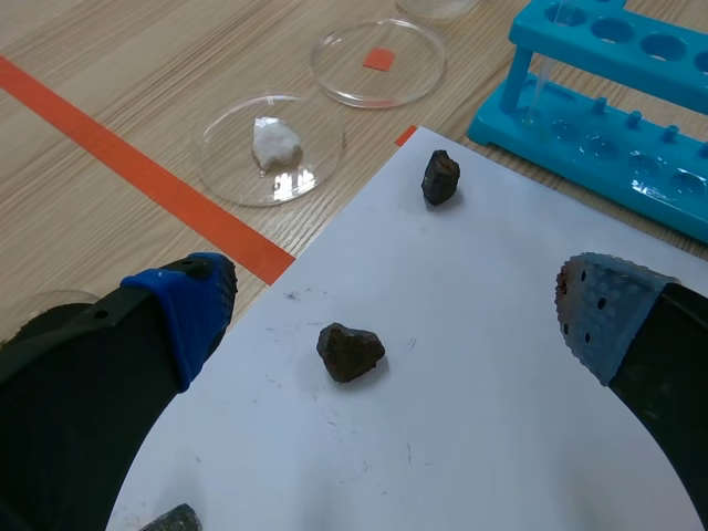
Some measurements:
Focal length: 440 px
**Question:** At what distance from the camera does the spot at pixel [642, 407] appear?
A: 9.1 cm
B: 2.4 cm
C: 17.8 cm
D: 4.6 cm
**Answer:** A

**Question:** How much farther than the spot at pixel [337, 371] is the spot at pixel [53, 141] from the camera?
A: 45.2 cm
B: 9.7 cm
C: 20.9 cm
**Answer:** B

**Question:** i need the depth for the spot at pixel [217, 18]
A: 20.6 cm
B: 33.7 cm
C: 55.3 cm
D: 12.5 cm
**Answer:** B

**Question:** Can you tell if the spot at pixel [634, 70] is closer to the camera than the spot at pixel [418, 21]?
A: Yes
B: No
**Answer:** A

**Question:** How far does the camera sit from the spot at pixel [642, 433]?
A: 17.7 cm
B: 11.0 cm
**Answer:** A

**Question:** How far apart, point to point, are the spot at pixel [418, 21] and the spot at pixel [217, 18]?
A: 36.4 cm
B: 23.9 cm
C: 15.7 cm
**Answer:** C

